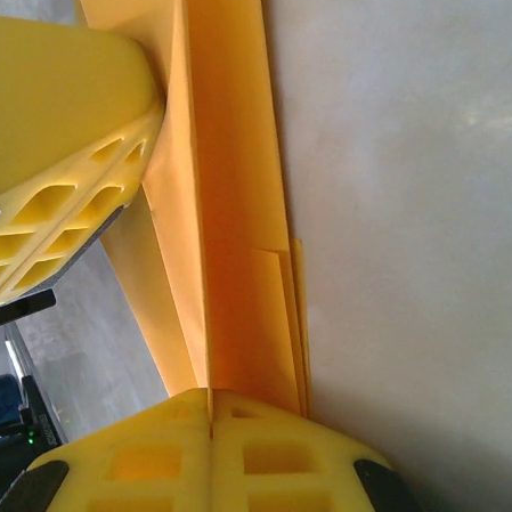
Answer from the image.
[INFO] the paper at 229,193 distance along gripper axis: 7 mm
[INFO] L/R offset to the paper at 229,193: 4 mm right
